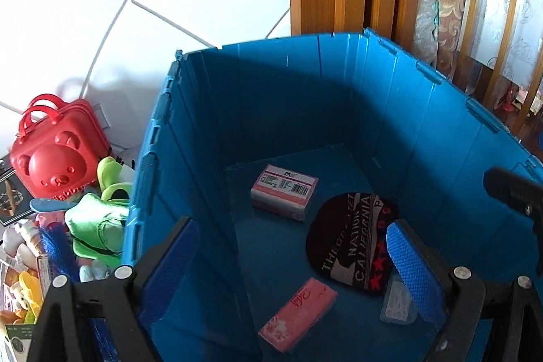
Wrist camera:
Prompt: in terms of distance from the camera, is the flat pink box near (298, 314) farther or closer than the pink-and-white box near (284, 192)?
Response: Closer

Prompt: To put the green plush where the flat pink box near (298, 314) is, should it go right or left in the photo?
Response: Right

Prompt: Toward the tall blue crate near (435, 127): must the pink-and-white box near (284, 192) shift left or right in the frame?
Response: Right

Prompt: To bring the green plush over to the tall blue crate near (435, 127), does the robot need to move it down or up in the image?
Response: Up

